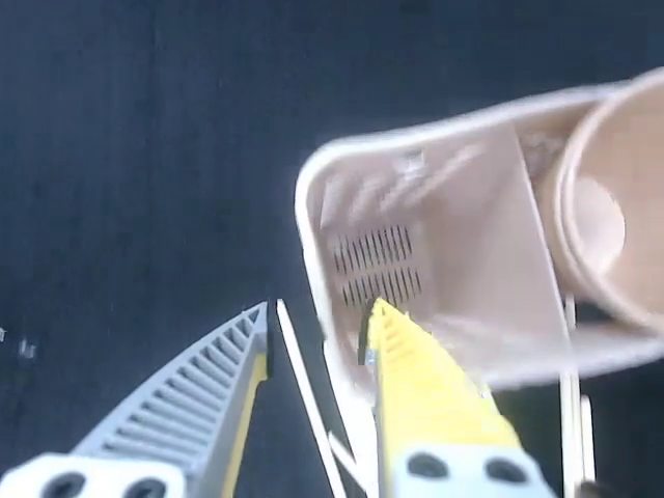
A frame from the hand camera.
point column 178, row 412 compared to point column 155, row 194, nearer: point column 178, row 412
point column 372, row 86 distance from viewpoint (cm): 29.2
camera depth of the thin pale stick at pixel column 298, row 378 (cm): 27.9
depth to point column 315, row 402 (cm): 27.7
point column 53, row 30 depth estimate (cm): 30.0
